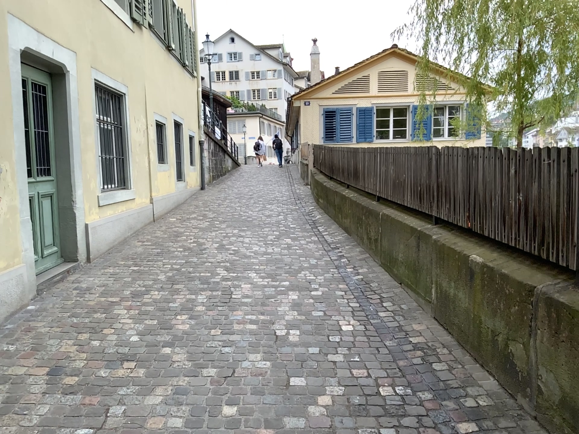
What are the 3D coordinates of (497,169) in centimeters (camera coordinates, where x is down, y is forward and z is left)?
(-29, 292, -129)

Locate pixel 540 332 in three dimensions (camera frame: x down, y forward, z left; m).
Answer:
(0.57, 2.37, -1.26)

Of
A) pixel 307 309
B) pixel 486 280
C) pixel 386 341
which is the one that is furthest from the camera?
pixel 307 309

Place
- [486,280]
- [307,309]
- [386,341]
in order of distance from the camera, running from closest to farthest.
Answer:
1. [486,280]
2. [386,341]
3. [307,309]

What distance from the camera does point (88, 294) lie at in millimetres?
4359

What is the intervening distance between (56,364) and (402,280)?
3.01 metres

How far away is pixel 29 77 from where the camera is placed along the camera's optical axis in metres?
4.55

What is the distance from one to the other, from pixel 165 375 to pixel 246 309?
1238 millimetres

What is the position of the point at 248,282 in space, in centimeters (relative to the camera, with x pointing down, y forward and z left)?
(66, 484, 36)

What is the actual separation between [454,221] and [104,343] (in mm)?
2682

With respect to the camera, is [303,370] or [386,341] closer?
[303,370]

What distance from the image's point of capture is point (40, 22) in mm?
4809

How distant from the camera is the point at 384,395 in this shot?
2.72m

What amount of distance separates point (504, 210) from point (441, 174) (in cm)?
99

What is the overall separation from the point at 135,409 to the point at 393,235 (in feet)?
10.3

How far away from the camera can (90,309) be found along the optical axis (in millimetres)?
3955

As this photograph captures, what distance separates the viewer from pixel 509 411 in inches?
99.6

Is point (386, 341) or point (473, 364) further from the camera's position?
point (386, 341)

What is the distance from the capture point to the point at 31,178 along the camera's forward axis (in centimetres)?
447

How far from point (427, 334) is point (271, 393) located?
4.51ft

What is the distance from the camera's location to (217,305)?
417cm

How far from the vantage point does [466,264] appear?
319 cm

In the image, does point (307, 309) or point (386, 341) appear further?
point (307, 309)
